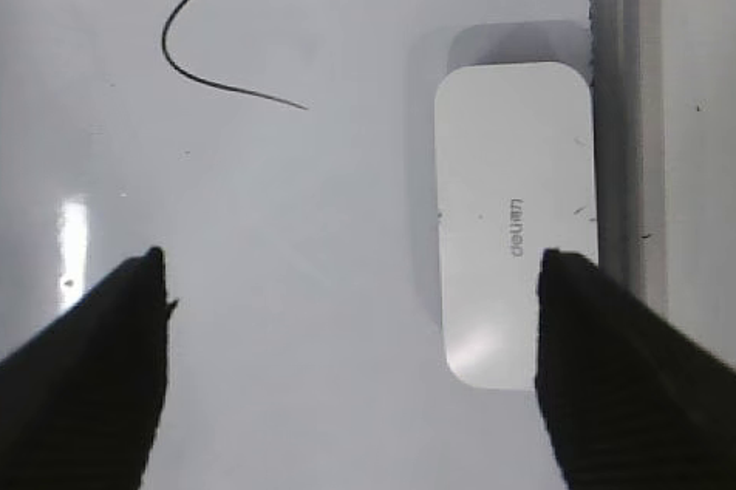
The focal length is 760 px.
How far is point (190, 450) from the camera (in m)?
0.359
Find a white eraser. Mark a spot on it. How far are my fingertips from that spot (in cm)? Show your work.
Where the fingertips would meet: at (347, 303), depth ~ 12.1 cm
White eraser: at (514, 142), depth ~ 29.4 cm
Ahead = object depth - fingertip depth = 29.4 - 12.1 = 17.3 cm
Right of the fingertips ~ 6.3 cm
Down from the fingertips ~ -2.6 cm
Straight-line distance = sqrt(ahead**2 + right**2 + down**2) = sqrt(17.3**2 + 6.3**2 + (-2.6)**2) = 18.6 cm
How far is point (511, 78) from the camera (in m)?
0.297
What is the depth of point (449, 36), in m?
0.327
